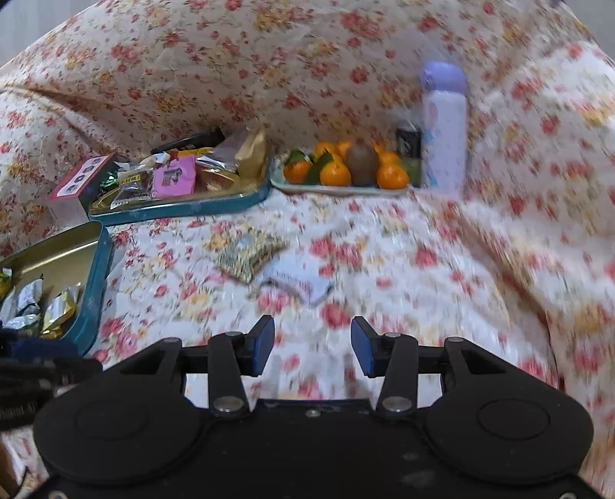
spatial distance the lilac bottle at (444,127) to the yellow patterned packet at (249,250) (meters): 0.288
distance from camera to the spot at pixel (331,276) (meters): 0.270
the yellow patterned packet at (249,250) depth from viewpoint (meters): 0.276
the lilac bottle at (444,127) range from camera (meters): 0.323
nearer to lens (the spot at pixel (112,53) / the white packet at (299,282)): white packet at (299,282)
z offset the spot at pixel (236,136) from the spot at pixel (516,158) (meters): 0.183
